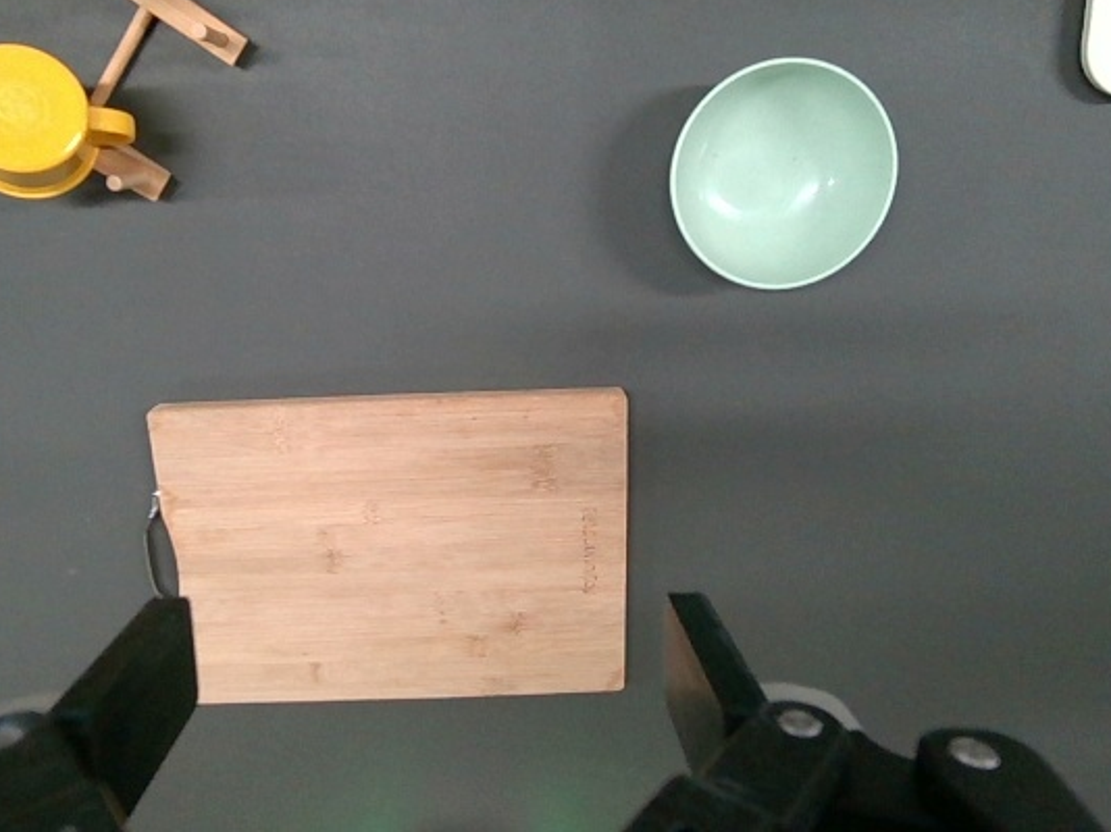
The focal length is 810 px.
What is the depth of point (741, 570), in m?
0.601
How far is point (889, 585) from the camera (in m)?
0.604
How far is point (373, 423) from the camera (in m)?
0.557
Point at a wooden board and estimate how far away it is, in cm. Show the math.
Pixel: (385, 546)
Endpoints: (178, 554), (625, 539)
Size in the image = √((625 − 178)² + (554 − 539)²) = 447 px
True size ≈ 32.3 cm
Distance from the camera = focal length × true size / size in the image = 810 × 32.3 / 447 = 58.5 cm
